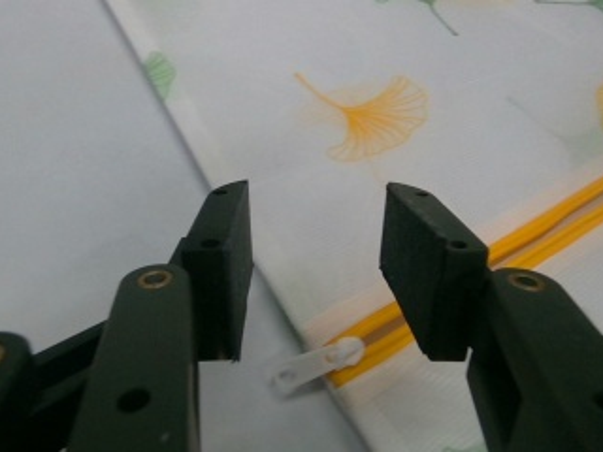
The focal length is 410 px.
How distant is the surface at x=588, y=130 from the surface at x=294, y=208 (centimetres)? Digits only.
14.2
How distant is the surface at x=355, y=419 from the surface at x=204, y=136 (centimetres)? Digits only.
11.7
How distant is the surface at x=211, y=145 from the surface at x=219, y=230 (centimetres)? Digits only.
8.7
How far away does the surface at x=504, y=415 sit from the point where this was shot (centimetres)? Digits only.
6.8
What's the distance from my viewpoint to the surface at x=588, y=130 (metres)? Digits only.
0.188
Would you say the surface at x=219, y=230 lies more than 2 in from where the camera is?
yes
